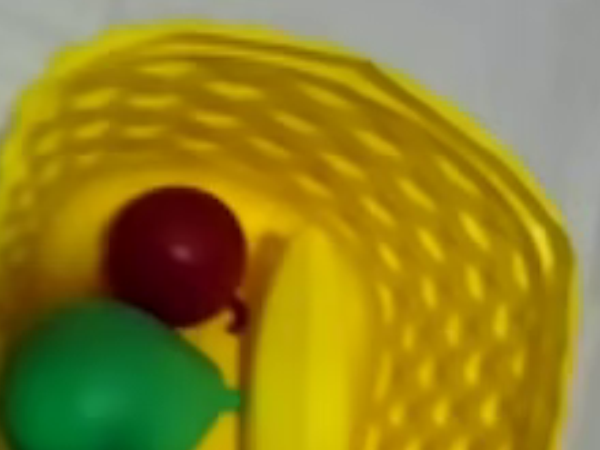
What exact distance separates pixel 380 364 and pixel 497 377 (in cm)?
5.8

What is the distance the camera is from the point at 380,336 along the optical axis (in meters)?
0.39

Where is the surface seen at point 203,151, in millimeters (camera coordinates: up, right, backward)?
(25, -33, -360)

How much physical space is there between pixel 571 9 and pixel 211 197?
222mm

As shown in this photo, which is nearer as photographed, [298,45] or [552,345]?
[298,45]

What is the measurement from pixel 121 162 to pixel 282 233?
6.6 cm

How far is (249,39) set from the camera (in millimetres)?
286

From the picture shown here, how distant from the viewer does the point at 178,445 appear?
31.6cm

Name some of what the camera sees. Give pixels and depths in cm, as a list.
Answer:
- small red fruit (178, 252): 33.3 cm
- banana (301, 421): 35.1 cm
- pear (105, 405): 29.7 cm

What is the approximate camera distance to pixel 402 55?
0.43 meters

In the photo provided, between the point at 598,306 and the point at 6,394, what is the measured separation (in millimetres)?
261

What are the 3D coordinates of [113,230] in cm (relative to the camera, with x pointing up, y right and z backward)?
(-0.2, -6.0, -33.8)

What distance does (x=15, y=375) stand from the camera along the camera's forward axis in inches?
11.76

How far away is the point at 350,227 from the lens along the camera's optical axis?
1.258 ft

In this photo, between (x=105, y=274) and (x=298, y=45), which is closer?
(x=298, y=45)

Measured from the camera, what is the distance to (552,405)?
31.2 centimetres

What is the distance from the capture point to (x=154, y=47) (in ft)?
0.93

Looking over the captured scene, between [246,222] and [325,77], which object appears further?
[246,222]
